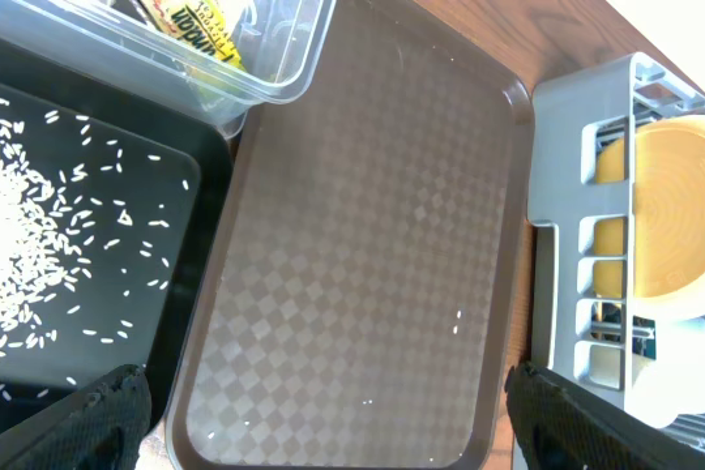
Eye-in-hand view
(1) Should the TCP slide left or right to align with the yellow plate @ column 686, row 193?
A: right
B: left
Solution: A
(2) The gripper must shift which way to line up with the brown tray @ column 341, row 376, left or right?
A: right
B: left
Solution: A
(3) How far ahead of your fingertips is the brown tray, counting only the way the gripper faces?
A: 9.7 centimetres
B: 18.0 centimetres
Solution: B
